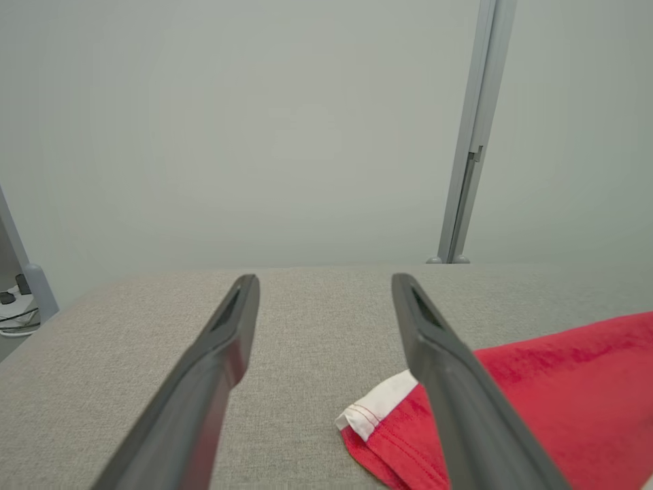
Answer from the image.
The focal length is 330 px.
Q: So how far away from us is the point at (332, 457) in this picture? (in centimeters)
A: 21.7 centimeters
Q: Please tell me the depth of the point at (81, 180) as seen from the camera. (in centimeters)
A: 69.1 centimeters
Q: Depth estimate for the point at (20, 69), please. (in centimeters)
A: 59.9 centimeters
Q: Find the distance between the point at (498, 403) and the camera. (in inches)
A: 2.4 inches
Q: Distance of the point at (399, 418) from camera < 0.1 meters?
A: No
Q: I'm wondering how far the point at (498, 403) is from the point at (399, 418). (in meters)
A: 0.189 meters
